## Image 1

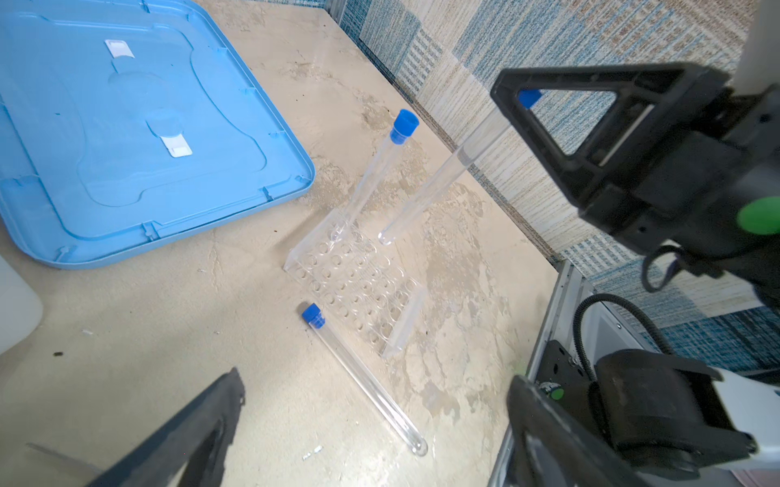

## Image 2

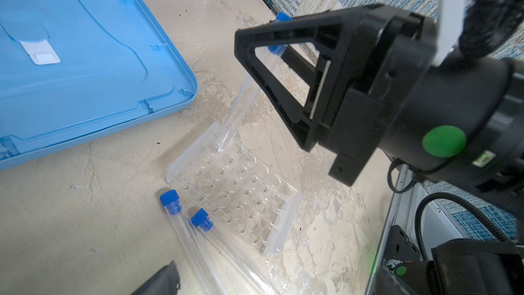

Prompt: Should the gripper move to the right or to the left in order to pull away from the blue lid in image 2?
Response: Right

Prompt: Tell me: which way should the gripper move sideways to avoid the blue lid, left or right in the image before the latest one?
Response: Right

